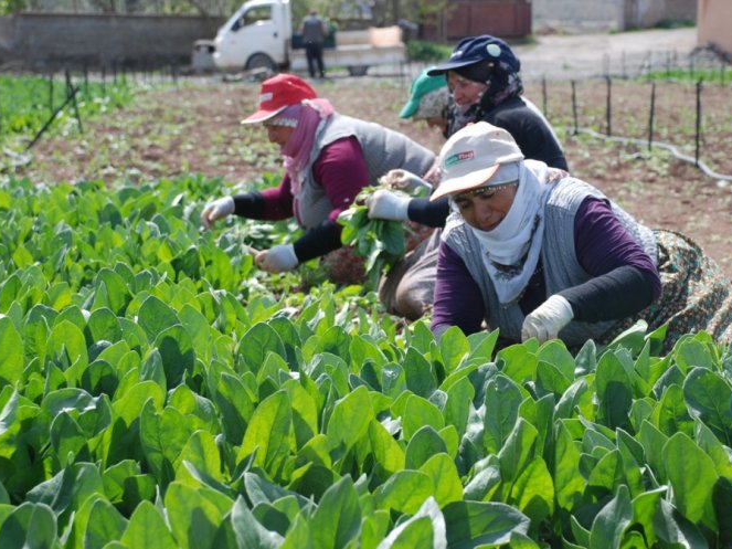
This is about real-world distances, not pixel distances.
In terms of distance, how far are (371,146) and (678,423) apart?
3.11 m

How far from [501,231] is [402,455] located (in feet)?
4.64

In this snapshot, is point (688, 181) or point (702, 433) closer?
point (702, 433)

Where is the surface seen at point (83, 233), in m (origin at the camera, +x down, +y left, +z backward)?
(-0.18, 1.28, -4.68)

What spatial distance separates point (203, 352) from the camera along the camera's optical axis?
117 inches

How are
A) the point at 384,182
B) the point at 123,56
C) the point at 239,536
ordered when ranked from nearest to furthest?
1. the point at 239,536
2. the point at 384,182
3. the point at 123,56

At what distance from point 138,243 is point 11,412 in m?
2.53

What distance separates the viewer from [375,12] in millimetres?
35971

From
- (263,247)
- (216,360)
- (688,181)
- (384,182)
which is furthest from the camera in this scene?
(688,181)

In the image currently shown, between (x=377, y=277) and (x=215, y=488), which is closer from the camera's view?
(x=215, y=488)

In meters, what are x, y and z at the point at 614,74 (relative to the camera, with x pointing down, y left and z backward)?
(-4.25, -5.29, -22.10)

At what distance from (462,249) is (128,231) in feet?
5.95

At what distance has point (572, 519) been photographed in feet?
6.27

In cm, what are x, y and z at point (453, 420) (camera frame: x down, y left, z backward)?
(33, -20, -236)

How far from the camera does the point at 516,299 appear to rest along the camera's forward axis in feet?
11.9

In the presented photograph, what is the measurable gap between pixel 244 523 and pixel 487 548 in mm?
479

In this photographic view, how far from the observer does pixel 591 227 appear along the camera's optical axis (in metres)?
3.38

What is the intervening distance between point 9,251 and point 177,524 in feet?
10.3

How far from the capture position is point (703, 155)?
10.7m

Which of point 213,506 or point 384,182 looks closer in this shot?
point 213,506

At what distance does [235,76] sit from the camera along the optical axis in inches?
983

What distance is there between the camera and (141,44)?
3253cm

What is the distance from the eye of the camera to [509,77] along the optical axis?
4.59 metres
